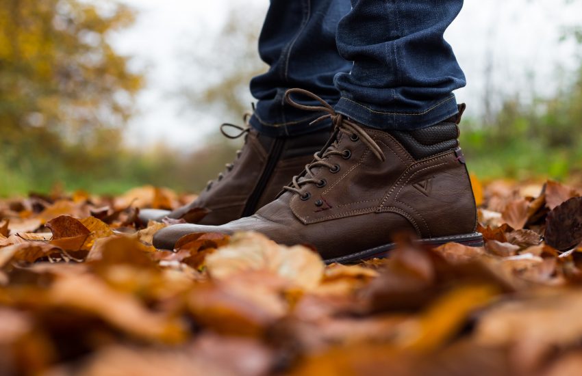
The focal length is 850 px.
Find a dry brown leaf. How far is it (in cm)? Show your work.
Location: (113, 308)
Edge pixels: (54, 282), (183, 338)
Apparent size = sqrt((183 - 54)^2 + (338 - 282)^2) = 141 px
True size: about 8.2 cm
Depth = focal length * true size / apparent size = 850 * 8.2 / 141 = 49.4 cm
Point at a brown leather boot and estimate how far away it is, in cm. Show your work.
Location: (367, 193)
Edge pixels: (156, 237), (465, 174)
Apparent size = sqrt((465 - 156)^2 + (237 - 174)^2) = 315 px
True size: about 29.6 cm
Depth = focal length * true size / apparent size = 850 * 29.6 / 315 = 79.9 cm
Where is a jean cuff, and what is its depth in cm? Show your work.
Location: (398, 117)
Edge pixels: (336, 111), (454, 115)
Apparent size = sqrt((454 - 336)^2 + (115 - 111)^2) = 118 px
True size: about 11.1 cm
Depth = focal length * true size / apparent size = 850 * 11.1 / 118 = 80.0 cm
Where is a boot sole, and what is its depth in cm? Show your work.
Location: (424, 243)
Edge pixels: (324, 261), (482, 236)
Apparent size = sqrt((482 - 324)^2 + (261 - 236)^2) = 160 px
True size: about 14.9 cm
Depth = focal length * true size / apparent size = 850 * 14.9 / 160 = 79.2 cm
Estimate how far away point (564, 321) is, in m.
0.490
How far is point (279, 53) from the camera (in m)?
0.970
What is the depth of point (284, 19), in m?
0.986
